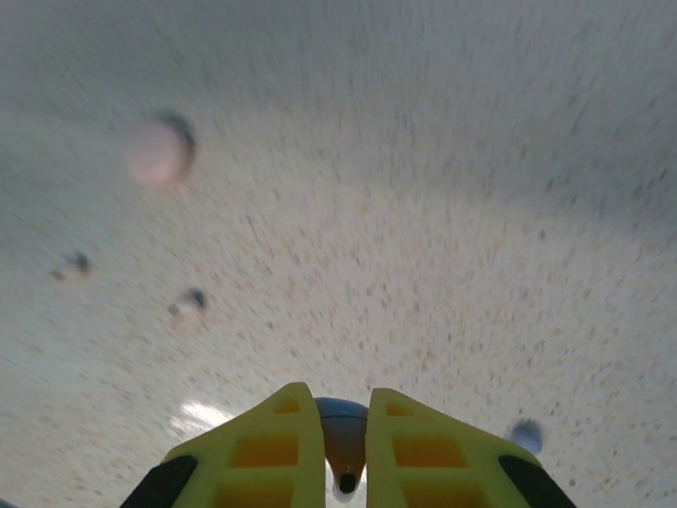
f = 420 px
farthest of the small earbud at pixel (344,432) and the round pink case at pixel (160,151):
The round pink case.
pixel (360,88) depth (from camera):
0.28 m.
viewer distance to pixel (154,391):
0.29 m.
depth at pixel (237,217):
0.29 m.
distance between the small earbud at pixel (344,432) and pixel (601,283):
0.22 m.
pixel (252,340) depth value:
0.28 m.
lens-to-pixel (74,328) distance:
0.31 m.
